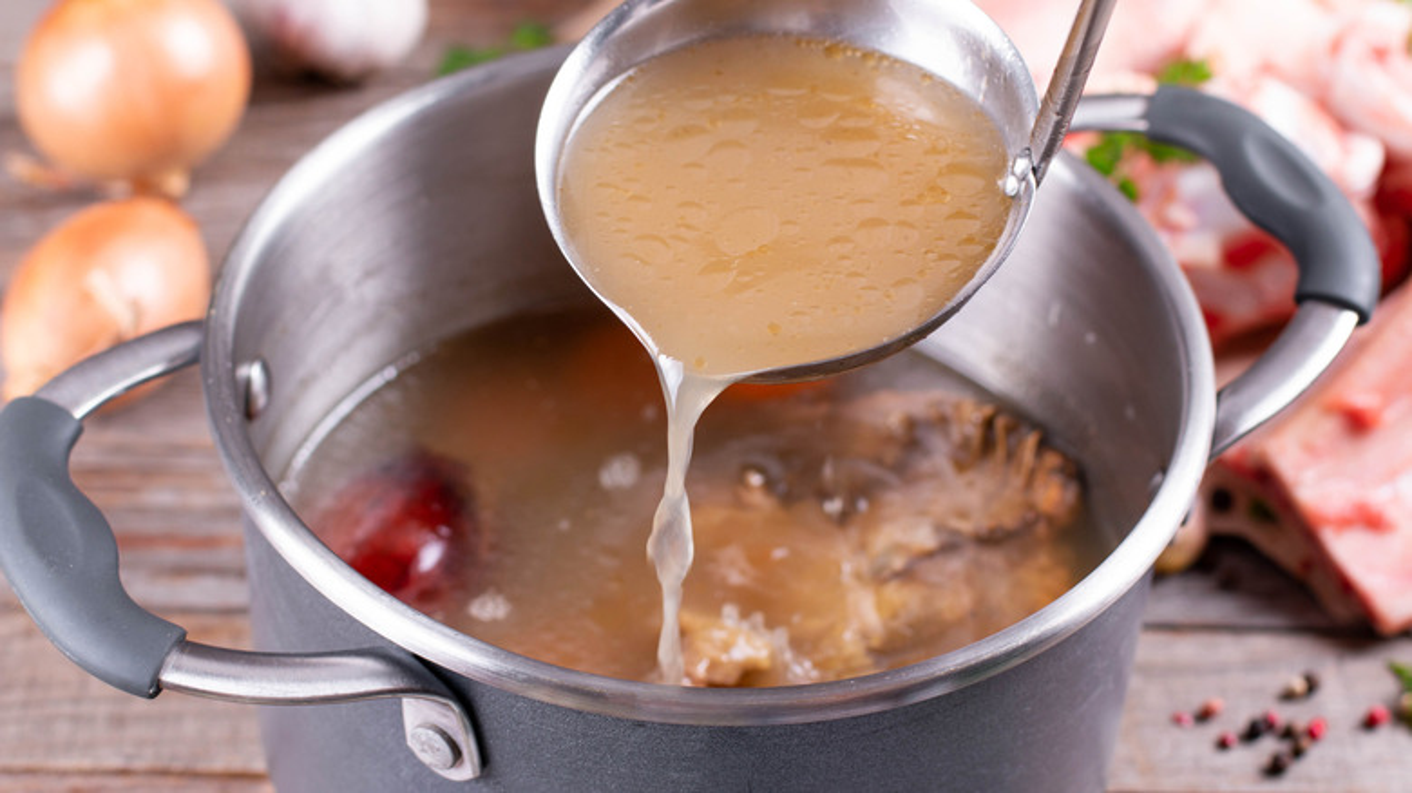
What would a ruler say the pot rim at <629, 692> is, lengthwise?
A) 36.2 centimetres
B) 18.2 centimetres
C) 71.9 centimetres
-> B) 18.2 centimetres
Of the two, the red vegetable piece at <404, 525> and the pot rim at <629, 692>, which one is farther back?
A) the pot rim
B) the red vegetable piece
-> B) the red vegetable piece
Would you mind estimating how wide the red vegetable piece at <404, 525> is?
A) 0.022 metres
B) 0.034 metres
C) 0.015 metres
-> B) 0.034 metres
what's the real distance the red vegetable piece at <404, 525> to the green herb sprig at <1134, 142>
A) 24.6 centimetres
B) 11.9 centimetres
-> A) 24.6 centimetres
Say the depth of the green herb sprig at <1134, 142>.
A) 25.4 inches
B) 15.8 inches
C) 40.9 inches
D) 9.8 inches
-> A) 25.4 inches
